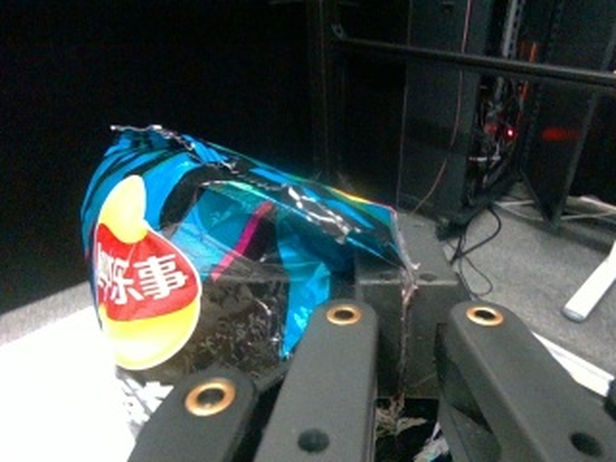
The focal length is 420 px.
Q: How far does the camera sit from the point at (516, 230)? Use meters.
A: 1.737 meters
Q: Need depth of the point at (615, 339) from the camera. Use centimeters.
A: 120.6 centimeters
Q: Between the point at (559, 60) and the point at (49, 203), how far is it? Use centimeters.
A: 178.0 centimeters
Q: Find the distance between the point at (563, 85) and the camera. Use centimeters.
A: 86.9 centimeters
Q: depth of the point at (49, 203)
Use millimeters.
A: 977 millimeters
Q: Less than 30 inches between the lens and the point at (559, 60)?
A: no
